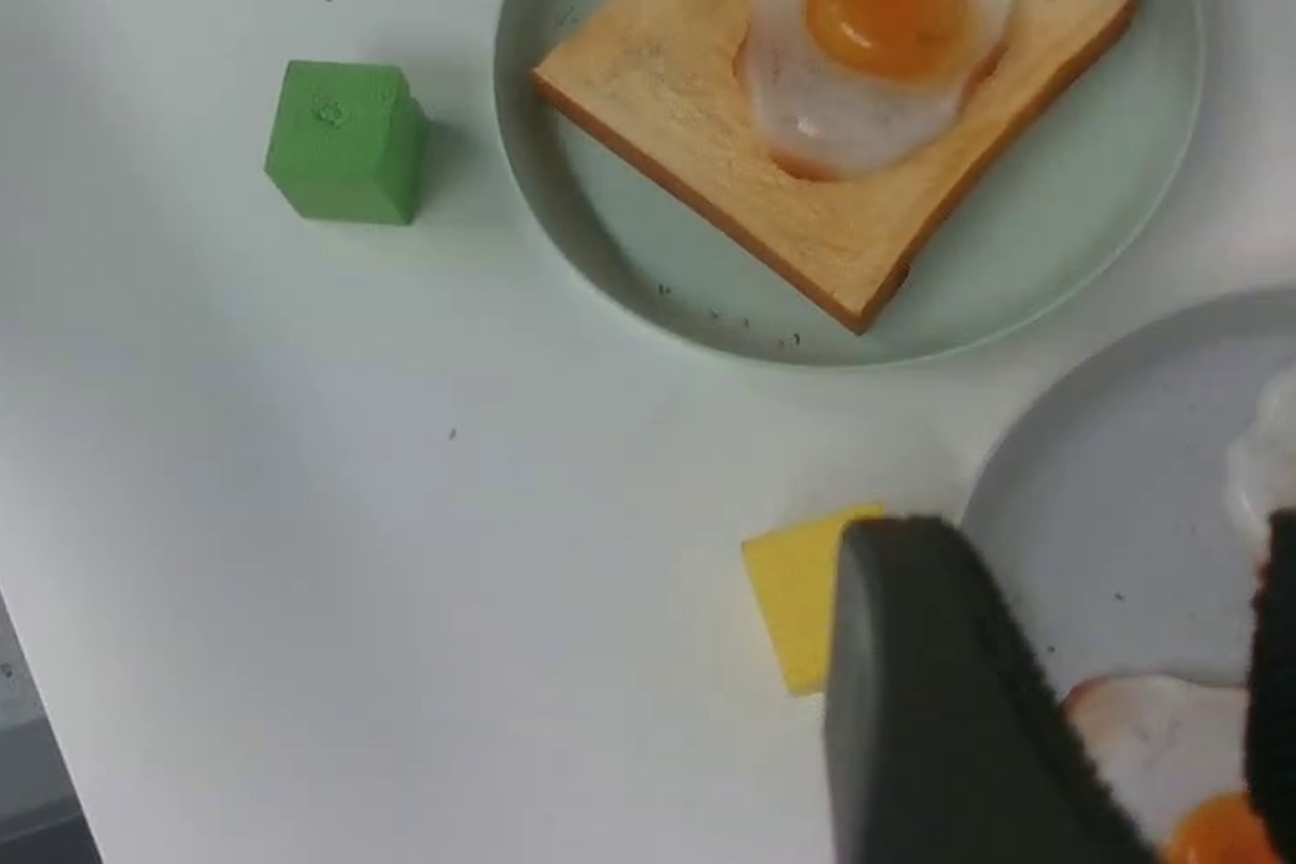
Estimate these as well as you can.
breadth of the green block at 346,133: 4.4cm
